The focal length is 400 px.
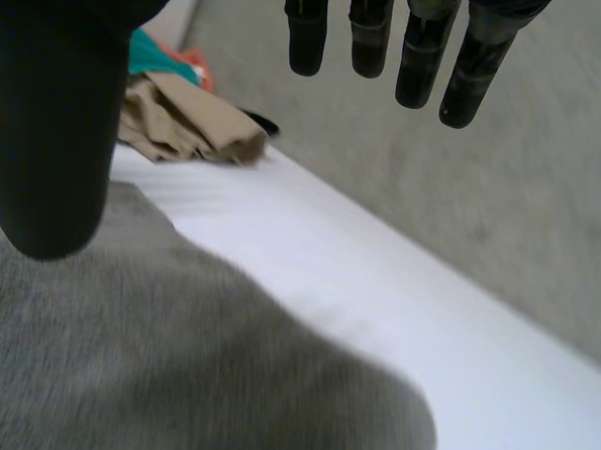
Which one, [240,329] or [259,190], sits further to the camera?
[259,190]

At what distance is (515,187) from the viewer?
0.59 meters

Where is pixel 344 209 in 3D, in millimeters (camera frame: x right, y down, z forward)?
(73, -26, 662)

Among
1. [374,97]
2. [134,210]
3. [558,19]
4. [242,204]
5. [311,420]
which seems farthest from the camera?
[374,97]

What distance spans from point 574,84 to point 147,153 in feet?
1.87

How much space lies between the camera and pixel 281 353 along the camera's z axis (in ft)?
0.90

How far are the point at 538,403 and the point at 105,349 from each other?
0.39 meters

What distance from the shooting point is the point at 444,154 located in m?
0.65

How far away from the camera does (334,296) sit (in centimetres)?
37.9

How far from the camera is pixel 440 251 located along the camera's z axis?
0.66 metres

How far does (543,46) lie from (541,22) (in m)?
0.03

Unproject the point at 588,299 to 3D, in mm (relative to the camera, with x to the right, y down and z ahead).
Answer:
(401, 103, 560)

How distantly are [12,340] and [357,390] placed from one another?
0.682ft

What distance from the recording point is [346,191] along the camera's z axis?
0.74 m

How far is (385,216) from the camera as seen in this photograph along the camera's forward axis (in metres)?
0.71

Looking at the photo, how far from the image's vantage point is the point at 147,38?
0.58 m

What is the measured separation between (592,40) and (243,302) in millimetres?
576

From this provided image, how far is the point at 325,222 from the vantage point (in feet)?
1.81

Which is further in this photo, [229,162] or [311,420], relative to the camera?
[229,162]

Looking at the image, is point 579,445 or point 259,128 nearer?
point 579,445

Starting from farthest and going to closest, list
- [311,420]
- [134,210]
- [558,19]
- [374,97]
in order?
[374,97], [558,19], [134,210], [311,420]

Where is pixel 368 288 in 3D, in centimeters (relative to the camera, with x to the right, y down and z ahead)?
(7.2, 6.7, 42.9)

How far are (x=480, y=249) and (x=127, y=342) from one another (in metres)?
0.56
